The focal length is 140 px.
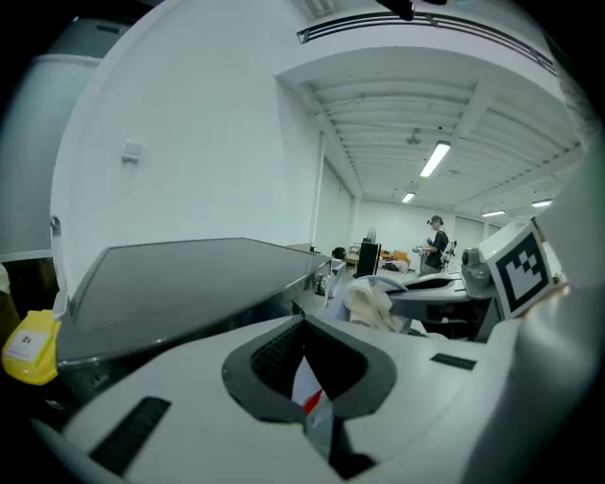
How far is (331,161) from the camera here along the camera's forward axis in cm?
269.6

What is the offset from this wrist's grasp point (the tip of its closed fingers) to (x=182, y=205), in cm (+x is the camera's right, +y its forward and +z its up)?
(-63.4, 51.3, 26.2)

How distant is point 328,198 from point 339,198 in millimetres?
930

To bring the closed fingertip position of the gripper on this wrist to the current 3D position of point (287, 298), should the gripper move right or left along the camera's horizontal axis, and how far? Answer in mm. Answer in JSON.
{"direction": "left", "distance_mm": 29}

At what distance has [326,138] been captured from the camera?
196.6cm

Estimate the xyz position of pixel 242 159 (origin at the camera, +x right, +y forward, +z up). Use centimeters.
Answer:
(-41.1, 88.7, 60.8)

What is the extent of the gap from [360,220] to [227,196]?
5687 mm

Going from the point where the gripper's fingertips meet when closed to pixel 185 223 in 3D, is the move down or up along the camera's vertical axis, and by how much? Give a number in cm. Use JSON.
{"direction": "up", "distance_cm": 16.9}

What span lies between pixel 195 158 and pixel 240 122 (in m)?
0.448

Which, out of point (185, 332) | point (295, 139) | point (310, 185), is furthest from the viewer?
point (310, 185)

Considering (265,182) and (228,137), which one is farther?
(265,182)

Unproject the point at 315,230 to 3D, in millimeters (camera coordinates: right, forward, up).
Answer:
(220, 2106, 215)

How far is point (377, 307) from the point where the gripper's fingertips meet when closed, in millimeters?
92

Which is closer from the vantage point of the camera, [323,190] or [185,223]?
[185,223]

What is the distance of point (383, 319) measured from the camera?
0.467 feet

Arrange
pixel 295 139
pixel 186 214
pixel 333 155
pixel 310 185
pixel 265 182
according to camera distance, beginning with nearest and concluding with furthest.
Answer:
pixel 186 214, pixel 265 182, pixel 295 139, pixel 310 185, pixel 333 155

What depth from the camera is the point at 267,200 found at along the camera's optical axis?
1195 millimetres

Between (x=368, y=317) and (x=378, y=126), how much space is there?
265.4 cm

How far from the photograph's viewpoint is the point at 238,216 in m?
0.966

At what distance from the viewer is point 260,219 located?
1.165 m

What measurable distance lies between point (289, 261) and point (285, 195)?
117.2cm

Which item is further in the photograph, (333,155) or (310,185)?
(333,155)

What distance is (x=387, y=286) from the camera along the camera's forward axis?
164mm

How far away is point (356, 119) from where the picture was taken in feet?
5.321

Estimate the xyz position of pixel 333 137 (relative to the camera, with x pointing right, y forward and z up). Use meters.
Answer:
(0.549, 2.034, 1.797)

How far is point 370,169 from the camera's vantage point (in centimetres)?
324.7

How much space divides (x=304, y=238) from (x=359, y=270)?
1.704 metres
